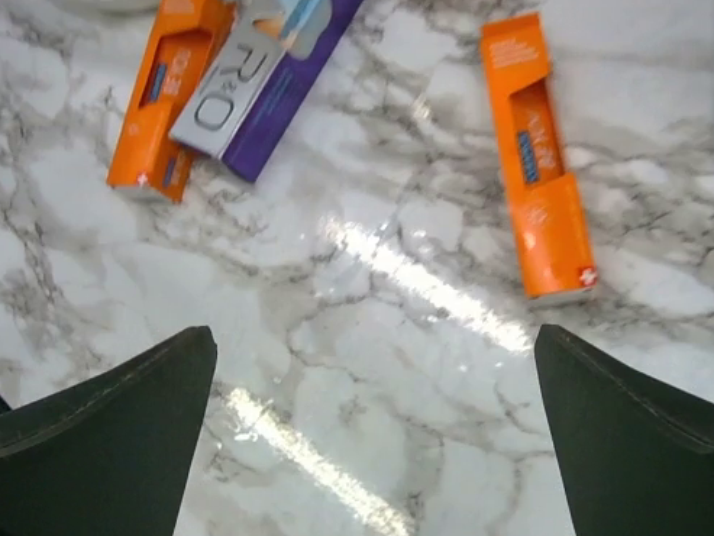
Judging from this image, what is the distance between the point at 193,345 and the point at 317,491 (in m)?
0.205

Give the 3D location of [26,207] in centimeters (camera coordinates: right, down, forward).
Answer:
(-25.3, -4.6, 45.1)

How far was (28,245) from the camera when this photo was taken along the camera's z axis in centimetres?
43.9

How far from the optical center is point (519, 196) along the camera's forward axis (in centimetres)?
29.0

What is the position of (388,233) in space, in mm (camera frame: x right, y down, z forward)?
(20, -21, 345)

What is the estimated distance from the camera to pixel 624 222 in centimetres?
30.2

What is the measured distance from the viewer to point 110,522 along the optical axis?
0.326 feet

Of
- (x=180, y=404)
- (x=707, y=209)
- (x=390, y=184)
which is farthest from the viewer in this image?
(x=390, y=184)

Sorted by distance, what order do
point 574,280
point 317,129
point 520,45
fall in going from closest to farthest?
point 574,280 → point 520,45 → point 317,129

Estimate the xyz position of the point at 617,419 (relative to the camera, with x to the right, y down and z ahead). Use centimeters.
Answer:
(4.4, 2.6, 9.3)

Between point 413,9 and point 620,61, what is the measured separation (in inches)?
5.67

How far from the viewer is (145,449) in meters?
0.113

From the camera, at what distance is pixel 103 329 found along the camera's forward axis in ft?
1.291

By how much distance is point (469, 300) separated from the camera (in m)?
0.317

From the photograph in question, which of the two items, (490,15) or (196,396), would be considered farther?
(490,15)

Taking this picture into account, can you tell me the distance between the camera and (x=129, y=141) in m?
0.388

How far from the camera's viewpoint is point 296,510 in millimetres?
316

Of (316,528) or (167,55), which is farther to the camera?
(167,55)

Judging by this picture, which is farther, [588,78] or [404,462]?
[588,78]

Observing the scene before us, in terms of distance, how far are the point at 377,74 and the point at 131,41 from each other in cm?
22.1

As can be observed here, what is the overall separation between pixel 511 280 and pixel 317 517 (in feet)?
0.551

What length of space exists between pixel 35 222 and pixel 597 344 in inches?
16.00

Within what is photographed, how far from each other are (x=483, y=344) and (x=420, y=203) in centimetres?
9.3
